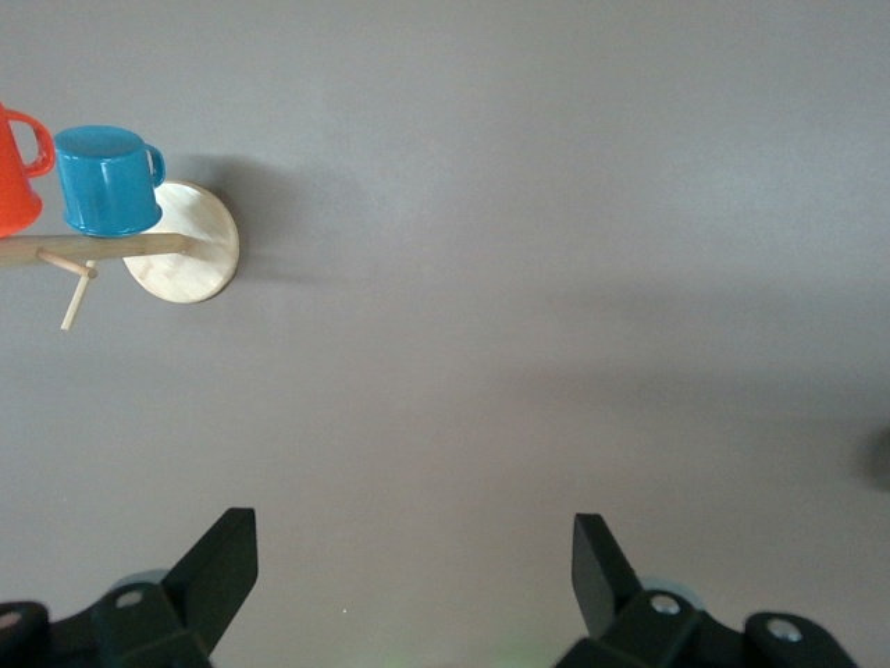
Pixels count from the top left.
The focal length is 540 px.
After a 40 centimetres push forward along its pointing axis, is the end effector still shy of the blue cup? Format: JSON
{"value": false}
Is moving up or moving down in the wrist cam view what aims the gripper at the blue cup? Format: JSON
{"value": "up"}
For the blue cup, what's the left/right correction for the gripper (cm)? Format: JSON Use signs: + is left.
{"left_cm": 25.9}
